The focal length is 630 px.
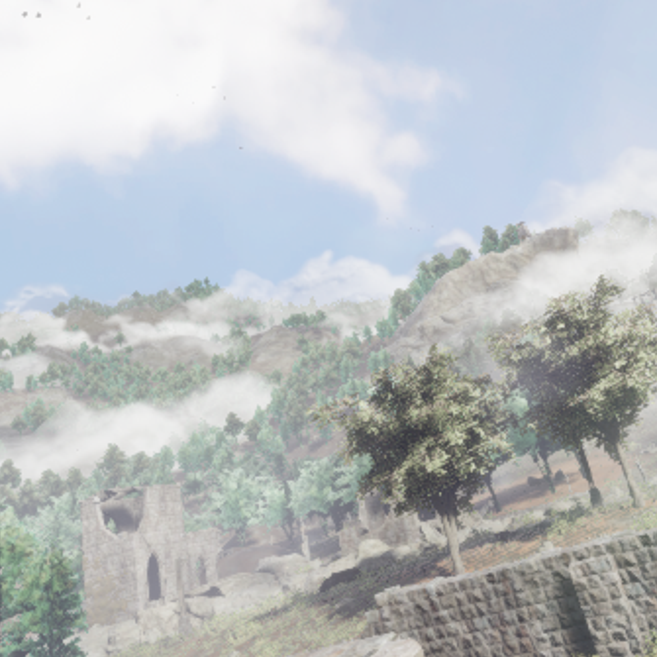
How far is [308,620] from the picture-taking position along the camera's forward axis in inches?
1286

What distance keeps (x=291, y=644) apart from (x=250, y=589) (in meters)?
23.9

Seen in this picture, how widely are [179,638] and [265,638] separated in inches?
369

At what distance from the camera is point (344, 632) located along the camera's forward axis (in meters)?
28.8

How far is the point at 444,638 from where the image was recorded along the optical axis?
20.2 meters

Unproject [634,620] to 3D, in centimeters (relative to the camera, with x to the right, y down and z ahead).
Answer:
(856, 819, 1650)

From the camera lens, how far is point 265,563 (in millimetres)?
57732

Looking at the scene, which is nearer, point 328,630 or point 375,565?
point 328,630

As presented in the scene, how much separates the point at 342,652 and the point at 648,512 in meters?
23.8

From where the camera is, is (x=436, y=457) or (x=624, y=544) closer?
(x=624, y=544)

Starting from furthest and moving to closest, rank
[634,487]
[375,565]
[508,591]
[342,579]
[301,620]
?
[375,565], [342,579], [301,620], [634,487], [508,591]

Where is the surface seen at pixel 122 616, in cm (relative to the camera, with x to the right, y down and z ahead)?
(-1651, 2439, 5864)

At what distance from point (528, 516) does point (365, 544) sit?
1300cm

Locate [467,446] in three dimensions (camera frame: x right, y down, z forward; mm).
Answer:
(6742, 5597, 29094)

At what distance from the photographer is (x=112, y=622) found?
5896cm

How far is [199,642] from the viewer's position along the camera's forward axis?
37314mm

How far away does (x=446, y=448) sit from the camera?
26.6 m

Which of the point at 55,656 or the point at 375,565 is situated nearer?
the point at 55,656

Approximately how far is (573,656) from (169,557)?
50437 mm

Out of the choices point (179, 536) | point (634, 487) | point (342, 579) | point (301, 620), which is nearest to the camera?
point (634, 487)

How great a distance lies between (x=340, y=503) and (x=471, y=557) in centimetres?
4729

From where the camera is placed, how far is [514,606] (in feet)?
61.6

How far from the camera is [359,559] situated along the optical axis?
163 ft
